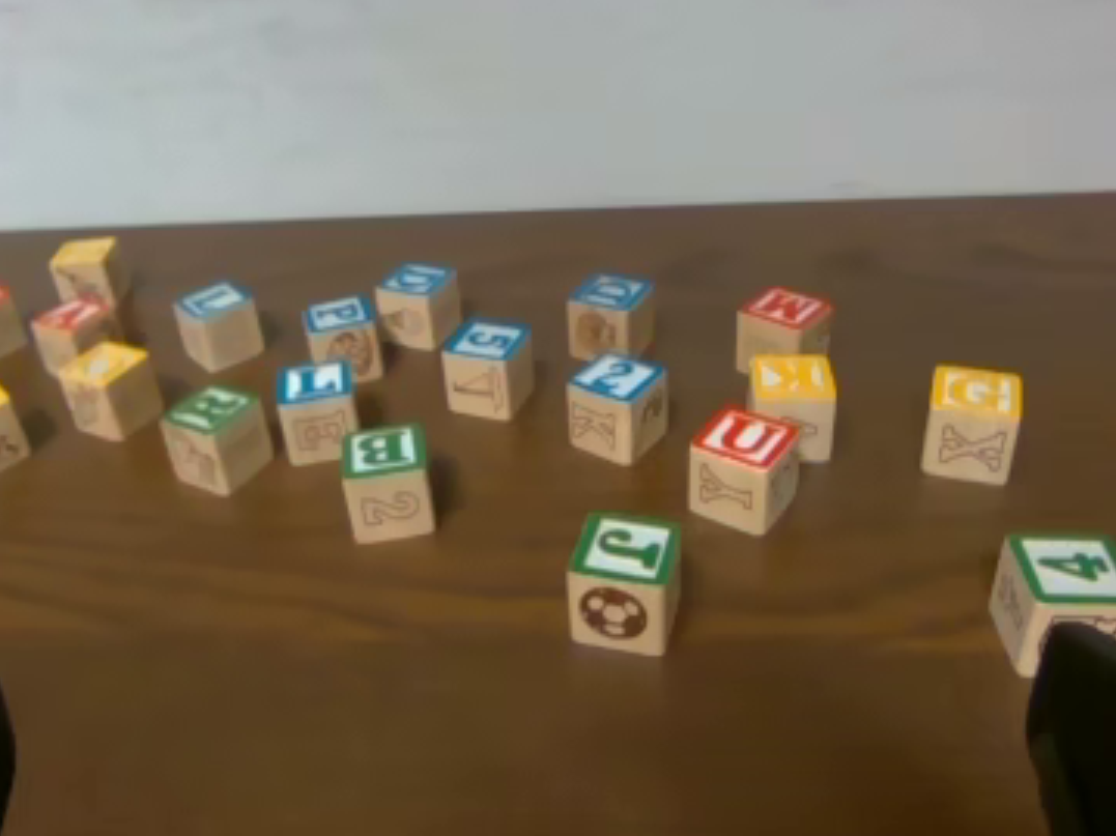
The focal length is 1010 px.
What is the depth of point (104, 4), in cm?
59.2
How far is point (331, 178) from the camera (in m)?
0.630
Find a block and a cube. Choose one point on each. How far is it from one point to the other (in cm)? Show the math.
Block: at (1061, 579), depth ~ 28.9 cm
Cube: at (738, 467), depth ~ 34.9 cm
Difference across the image ~ 8.3 cm
Depth difference = 34.9 - 28.9 = 6.0 cm
Straight-line distance = sqrt(difference across the image**2 + depth difference**2) = sqrt(8.3**2 + 6.0**2) = 10.2 cm
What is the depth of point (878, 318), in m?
0.481
